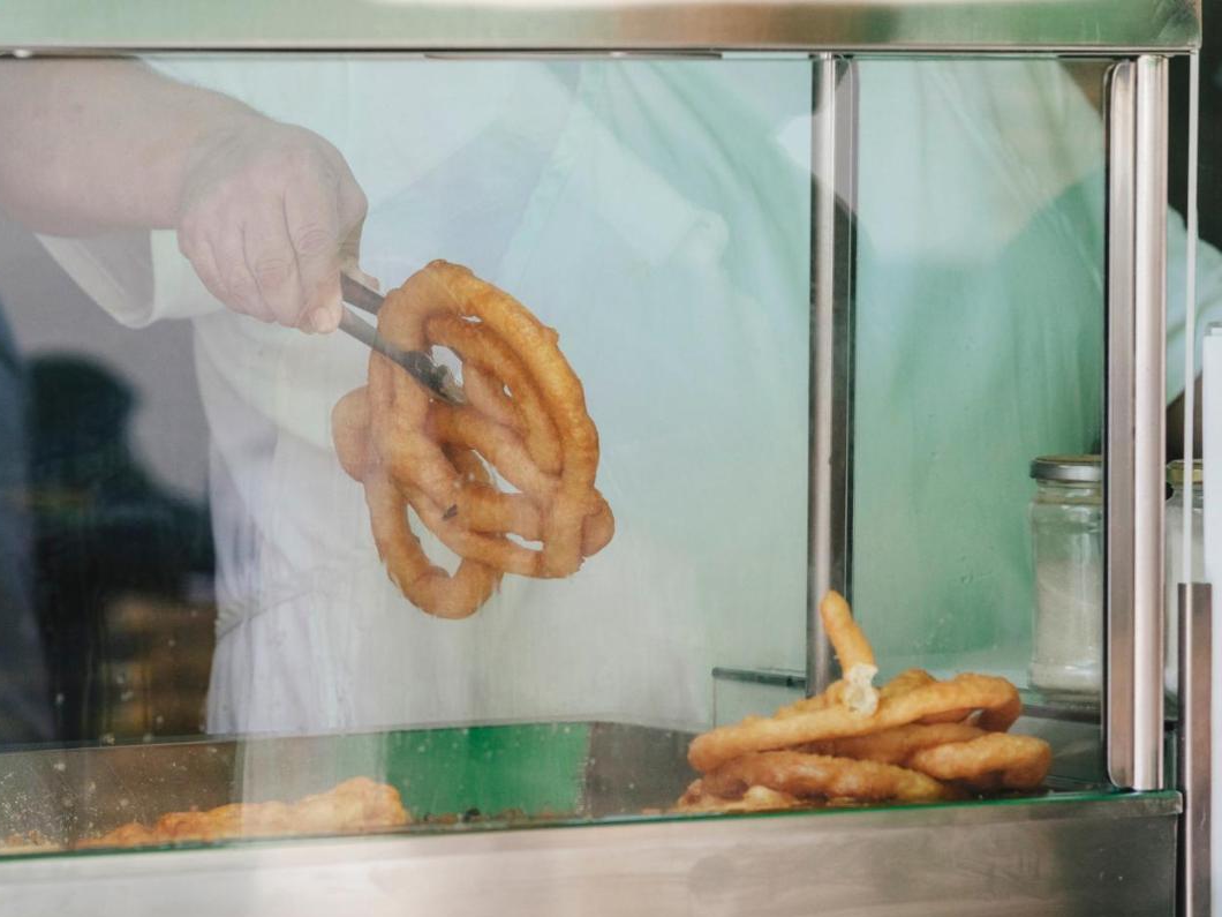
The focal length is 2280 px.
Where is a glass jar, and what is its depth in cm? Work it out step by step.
Position in the image: (1068, 577)
Opposite edges: (1068, 456), (1070, 698)
Span in pixels = sqrt((1070 - 1068)^2 + (698 - 456)^2) = 242 px
True span: about 13.0 cm
Depth = focal length * true span / span in pixels = 2280 * 13.0 / 242 = 122.5 cm
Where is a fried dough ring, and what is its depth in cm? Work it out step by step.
Position in the image: (469, 441)
Opposite edges: (437, 261), (488, 598)
Span in pixels = sqrt((488 - 437)^2 + (598 - 261)^2) = 341 px
True span: about 17.8 cm
Depth = focal length * true span / span in pixels = 2280 * 17.8 / 341 = 119.0 cm
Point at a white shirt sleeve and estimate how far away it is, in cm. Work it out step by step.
Position in the image: (135, 275)
Opposite edges: (39, 240), (221, 305)
Span in pixels = sqrt((221 - 39)^2 + (305 - 240)^2) = 193 px
True span: about 11.3 cm
Depth = focal length * true span / span in pixels = 2280 * 11.3 / 193 = 133.5 cm
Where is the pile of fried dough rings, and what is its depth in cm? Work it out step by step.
Position in the image: (868, 741)
Opposite edges: (691, 758), (1042, 741)
Span in pixels = sqrt((1042 - 691)^2 + (758 - 741)^2) = 351 px
True span: about 18.0 cm
Depth = focal length * true span / span in pixels = 2280 * 18.0 / 351 = 116.9 cm
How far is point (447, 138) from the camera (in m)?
1.246
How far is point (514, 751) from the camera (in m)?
1.189
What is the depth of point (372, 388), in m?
1.195
